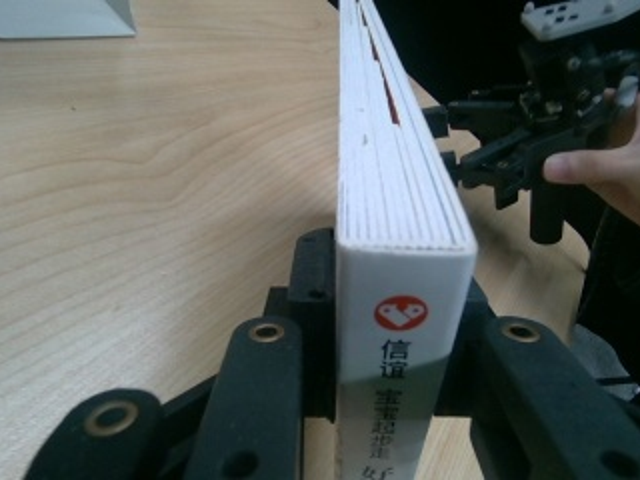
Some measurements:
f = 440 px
further back: the spot at pixel column 433, row 317 or the spot at pixel column 27, row 431 ... the spot at pixel column 27, row 431
3D distance between the spot at pixel column 27, row 431 and the spot at pixel column 5, row 37 ... 19.5 centimetres
Distance (the spot at pixel column 79, row 99, the spot at pixel column 419, row 223) ... 22.0 centimetres
the spot at pixel column 581, row 107 camera depth ... 25.6 centimetres
more distant of the spot at pixel column 263, row 455 / the spot at pixel column 5, row 37 ... the spot at pixel column 5, row 37
the spot at pixel column 419, row 223 range from camera ... 6.3 centimetres
camera depth of the spot at pixel column 79, row 99 ... 22.1 centimetres
